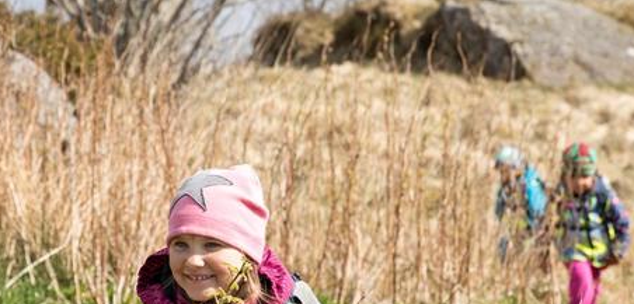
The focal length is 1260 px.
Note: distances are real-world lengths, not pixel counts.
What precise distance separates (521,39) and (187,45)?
7.63 m

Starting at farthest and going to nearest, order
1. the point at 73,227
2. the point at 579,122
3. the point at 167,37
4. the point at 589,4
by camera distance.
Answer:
the point at 589,4 → the point at 579,122 → the point at 167,37 → the point at 73,227

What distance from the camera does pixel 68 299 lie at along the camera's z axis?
4.72 meters

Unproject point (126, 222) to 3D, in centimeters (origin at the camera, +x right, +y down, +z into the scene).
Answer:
(-73, 27, 483)

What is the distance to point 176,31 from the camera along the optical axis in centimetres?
827

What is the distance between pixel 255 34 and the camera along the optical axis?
14731mm

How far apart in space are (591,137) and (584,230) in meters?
7.58

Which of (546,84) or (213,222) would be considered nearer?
(213,222)

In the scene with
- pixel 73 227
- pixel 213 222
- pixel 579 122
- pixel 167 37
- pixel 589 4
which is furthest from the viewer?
pixel 589 4

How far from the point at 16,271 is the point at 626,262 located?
470 centimetres

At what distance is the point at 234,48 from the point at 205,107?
1495 millimetres

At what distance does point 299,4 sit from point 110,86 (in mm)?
19125

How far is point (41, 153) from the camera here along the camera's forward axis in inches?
221

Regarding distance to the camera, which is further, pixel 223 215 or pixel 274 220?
pixel 274 220

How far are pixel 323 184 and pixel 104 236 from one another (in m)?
1.45

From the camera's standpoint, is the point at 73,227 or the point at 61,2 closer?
the point at 73,227

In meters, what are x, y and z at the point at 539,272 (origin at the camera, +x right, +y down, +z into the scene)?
(0.95, 0.52, 5.51)

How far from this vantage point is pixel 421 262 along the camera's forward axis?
16.7 ft

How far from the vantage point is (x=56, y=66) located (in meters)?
7.34

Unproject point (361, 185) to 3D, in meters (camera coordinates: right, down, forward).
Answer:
(0.20, 0.16, 5.93)

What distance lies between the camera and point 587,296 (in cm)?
569

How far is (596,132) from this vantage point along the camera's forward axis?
1342 centimetres

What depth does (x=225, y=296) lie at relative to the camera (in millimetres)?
1667
